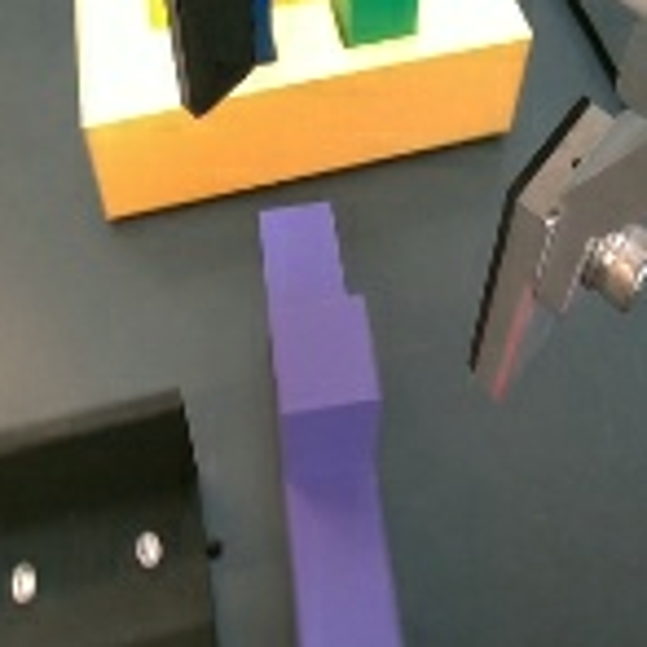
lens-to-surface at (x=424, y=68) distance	36 cm
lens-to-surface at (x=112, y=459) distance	27 cm
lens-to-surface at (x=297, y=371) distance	21 cm
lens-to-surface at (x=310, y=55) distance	35 cm
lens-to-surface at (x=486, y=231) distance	37 cm
